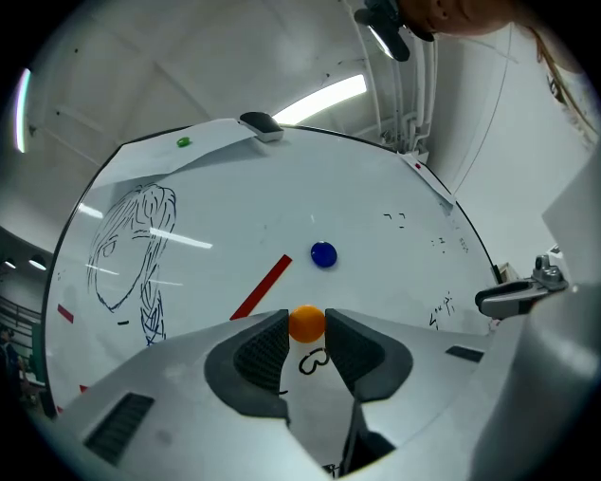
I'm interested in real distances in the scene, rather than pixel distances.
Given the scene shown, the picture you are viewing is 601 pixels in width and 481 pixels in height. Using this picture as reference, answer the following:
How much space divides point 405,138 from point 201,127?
9.024 feet

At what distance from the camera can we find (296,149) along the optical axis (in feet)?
0.886

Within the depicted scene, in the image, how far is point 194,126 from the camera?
0.257 m

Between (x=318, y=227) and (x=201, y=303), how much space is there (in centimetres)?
15.0

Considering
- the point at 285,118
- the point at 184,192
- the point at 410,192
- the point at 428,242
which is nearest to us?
the point at 184,192

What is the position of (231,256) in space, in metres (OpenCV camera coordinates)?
(-0.069, 0.016, 0.136)

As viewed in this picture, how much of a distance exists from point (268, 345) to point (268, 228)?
11.7 cm

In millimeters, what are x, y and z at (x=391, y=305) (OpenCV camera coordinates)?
(105, 77, 142)

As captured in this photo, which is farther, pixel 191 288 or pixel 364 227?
pixel 364 227

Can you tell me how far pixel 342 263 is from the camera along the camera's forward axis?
6.23 inches

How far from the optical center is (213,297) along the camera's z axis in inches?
4.45

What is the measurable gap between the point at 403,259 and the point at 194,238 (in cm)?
27.0

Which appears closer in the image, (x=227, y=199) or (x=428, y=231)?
(x=227, y=199)

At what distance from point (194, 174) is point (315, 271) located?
0.746 ft

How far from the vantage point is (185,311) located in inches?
3.94

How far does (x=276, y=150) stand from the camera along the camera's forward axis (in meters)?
0.254

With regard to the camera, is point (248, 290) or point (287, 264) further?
point (287, 264)

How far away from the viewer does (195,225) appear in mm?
143

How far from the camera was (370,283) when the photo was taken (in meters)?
0.152

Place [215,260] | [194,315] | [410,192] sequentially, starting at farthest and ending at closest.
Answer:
1. [410,192]
2. [215,260]
3. [194,315]

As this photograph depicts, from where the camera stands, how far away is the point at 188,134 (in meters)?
0.232

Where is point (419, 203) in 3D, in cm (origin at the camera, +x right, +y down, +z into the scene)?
(29.2, -9.1, 28.5)

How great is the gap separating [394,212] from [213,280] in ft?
0.960
